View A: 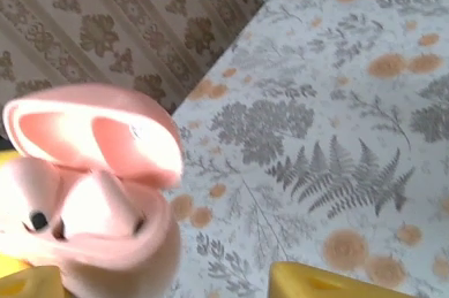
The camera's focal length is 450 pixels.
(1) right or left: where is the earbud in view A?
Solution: left
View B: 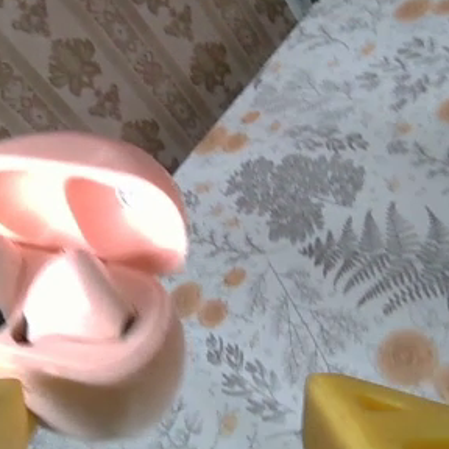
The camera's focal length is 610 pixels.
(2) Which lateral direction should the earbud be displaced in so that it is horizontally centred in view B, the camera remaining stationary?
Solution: right
